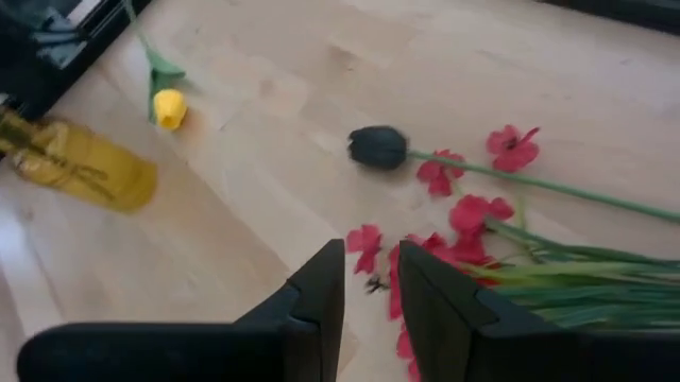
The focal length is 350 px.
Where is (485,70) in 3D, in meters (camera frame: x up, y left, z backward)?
(0.100, -0.117, -0.277)

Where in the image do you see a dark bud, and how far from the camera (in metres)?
(378, 148), 0.253 metres

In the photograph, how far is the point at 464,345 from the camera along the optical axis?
62mm

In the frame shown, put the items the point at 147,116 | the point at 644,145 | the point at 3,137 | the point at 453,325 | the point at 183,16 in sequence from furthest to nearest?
the point at 183,16 > the point at 147,116 > the point at 3,137 > the point at 644,145 > the point at 453,325

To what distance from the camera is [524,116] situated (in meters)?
0.25

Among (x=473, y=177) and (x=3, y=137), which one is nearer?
(x=473, y=177)

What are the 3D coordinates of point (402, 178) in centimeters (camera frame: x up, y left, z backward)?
(1.1, -4.7, -26.6)

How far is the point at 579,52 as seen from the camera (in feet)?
0.83

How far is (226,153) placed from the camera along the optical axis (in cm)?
34.3

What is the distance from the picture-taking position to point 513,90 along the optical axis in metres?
0.26

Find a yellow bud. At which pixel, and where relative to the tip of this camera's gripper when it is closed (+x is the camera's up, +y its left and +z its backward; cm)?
(168, 108), offset (10.7, 19.3, -24.9)

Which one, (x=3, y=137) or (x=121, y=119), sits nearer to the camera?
(x=3, y=137)

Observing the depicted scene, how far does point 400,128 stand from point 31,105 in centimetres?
53.5

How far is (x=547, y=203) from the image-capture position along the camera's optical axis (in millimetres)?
223

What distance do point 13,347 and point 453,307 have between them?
1.531ft

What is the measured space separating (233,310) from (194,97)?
0.25 metres

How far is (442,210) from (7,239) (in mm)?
513

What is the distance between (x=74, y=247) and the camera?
1.208 ft

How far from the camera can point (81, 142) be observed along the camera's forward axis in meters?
0.30
